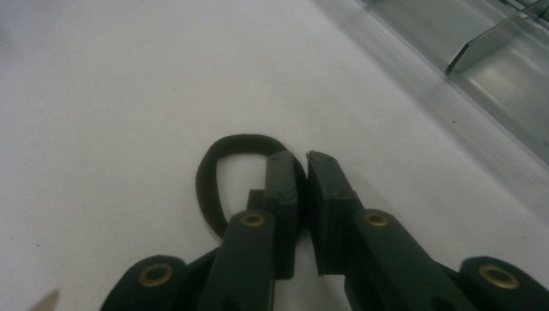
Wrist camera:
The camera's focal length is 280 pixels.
range offset the spot at pixel 29,55 behind the spot at pixel 137,166 (inches) = 1.1
camera-to-spot at pixel 471,165 distance (inches) = 4.6
Distance (the spot at pixel 471,165, the spot at pixel 391,84) (inches) = 1.9
range the spot at pixel 148,114 to the spot at pixel 137,166 (inches) = 1.0
the spot at pixel 148,114 distance from viewpoint (inches) = 5.2
sensor-to-spot at pixel 391,84 distance (inches) = 5.2
the spot at pixel 18,253 distance from viewpoint (inches) = 4.3
depth at the spot at pixel 495,172 (inches) = 4.5
